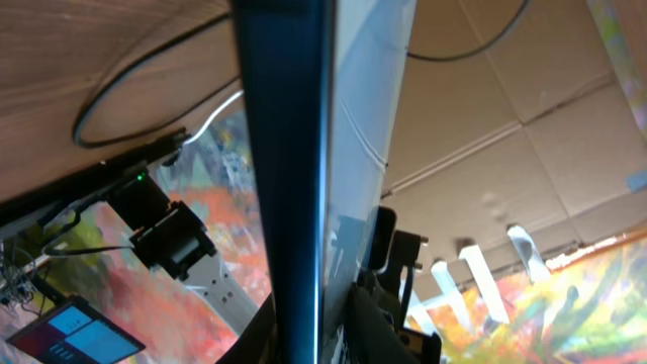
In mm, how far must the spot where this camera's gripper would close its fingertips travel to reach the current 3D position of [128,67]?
186

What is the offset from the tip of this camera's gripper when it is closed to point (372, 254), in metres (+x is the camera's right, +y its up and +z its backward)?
(0.032, -0.012, -0.117)

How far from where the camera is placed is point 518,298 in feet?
3.417

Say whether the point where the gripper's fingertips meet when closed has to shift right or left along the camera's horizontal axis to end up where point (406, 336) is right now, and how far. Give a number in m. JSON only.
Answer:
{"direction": "right", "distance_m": 0.049}

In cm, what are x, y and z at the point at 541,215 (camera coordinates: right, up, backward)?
(61.2, -9.4, -91.9)

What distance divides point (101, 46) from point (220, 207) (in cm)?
101.2

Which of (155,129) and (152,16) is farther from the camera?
(155,129)

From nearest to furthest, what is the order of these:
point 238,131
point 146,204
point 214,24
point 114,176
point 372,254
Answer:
point 372,254, point 214,24, point 114,176, point 146,204, point 238,131

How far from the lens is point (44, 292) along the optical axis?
126.7 centimetres

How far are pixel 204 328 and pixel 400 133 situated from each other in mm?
1134

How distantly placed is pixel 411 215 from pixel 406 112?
31.6 centimetres

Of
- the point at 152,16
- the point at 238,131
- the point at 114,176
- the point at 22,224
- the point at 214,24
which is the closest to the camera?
the point at 152,16

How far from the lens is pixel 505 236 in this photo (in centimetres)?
96.6

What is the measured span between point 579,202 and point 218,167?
1.062 meters

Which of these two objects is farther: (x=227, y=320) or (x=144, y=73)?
(x=227, y=320)

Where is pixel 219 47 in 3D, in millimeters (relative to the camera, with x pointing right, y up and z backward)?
(-94, 122, -294)

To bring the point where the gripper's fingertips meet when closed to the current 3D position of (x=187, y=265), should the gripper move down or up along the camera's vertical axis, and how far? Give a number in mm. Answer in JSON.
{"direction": "down", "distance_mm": 73}

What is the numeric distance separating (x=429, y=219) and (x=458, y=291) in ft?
0.949

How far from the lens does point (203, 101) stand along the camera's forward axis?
17.78 inches

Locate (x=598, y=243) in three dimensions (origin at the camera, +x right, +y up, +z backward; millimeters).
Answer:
(772, -170, -915)

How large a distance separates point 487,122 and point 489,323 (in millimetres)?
692

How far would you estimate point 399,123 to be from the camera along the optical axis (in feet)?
2.969

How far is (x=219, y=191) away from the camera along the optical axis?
1113 mm

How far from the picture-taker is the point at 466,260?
40.44 inches

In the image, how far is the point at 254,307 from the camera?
476 mm

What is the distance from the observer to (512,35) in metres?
0.768

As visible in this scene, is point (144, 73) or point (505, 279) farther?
point (505, 279)
